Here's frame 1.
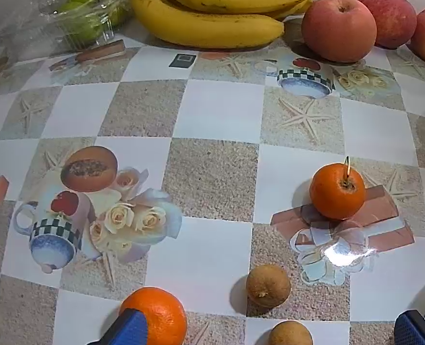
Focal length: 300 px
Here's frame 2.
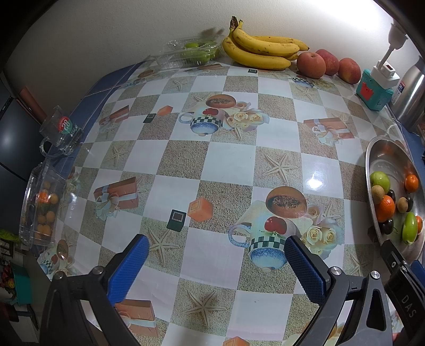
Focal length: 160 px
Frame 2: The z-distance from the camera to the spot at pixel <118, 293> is 2.3 inches.
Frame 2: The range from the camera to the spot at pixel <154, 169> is 8.7 inches.
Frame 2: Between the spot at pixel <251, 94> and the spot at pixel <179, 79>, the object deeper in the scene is the spot at pixel <179, 79>.
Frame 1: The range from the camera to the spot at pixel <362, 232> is 7.0 inches.
